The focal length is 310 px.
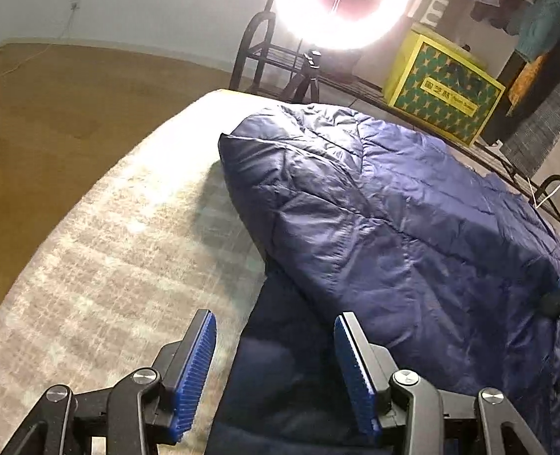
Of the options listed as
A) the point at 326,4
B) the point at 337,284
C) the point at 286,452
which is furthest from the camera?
the point at 326,4

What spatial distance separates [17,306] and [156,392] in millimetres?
184

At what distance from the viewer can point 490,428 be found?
0.158 ft

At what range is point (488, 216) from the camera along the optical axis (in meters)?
0.37

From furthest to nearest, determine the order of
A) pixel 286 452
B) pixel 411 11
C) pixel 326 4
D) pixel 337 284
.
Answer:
pixel 411 11
pixel 326 4
pixel 337 284
pixel 286 452

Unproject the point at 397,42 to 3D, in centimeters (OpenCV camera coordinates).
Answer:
(38.4, -60.6, 81.1)

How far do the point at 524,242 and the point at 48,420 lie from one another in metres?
0.52

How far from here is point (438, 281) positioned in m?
0.25

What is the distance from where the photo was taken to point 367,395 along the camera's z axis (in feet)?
0.23

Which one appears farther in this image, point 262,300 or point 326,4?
point 326,4

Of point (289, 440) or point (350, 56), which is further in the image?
point (350, 56)

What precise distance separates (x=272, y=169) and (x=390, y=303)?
153mm

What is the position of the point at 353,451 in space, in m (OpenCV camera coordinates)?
(0.044, 0.127, 0.137)

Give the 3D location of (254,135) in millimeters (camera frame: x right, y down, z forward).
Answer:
(-27, -102, 327)

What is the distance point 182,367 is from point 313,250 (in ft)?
0.51

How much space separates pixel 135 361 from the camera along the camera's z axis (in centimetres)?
16.7

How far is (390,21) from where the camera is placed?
0.46m

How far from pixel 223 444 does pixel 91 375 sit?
93 mm

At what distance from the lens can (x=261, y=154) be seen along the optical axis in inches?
11.36

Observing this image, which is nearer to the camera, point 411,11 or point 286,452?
point 286,452

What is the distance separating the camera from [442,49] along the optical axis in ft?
2.33

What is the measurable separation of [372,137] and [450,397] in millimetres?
412

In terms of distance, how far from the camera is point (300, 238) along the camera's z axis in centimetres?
22.8
